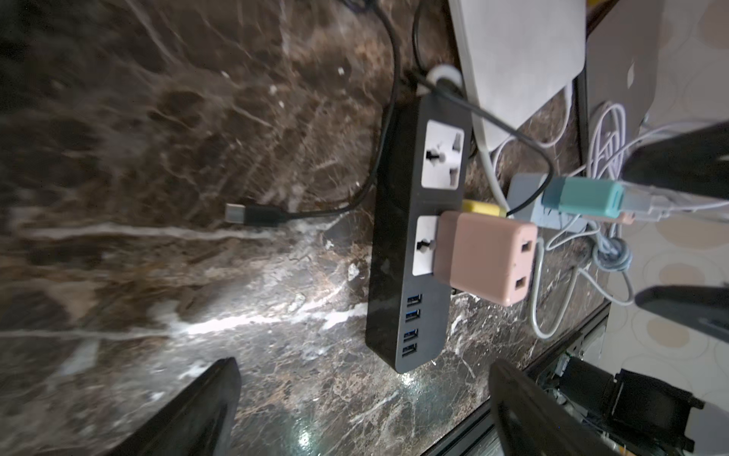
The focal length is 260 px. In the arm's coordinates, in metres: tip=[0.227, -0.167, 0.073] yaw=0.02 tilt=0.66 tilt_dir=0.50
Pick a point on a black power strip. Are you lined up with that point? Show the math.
Black power strip: pixel (418, 256)
Going straight down, the gripper lands at: (299, 305)
Gap right in the image ≈ 0.062 m
Gap up in the image ≈ 0.024 m
Image right, in the arm's axes = (cos(yaw), sin(yaw)) = (cos(0.02), sin(0.02)) = (1.000, 0.020)
Image up, in the arm's axes = (-sin(yaw), cos(yaw)) = (-0.020, 1.000)
Move = gap right · image right + gap up · image up = 0.062 · (1.000, 0.020) + 0.024 · (-0.020, 1.000) = (0.062, 0.025) m
New position = tip + move = (0.227, -0.167) + (0.062, 0.025) = (0.289, -0.142) m
Distance to move = √(0.062² + 0.025²) = 0.067 m
Lined up (within 0.02 m)? 0.067 ≥ 0.02, so no
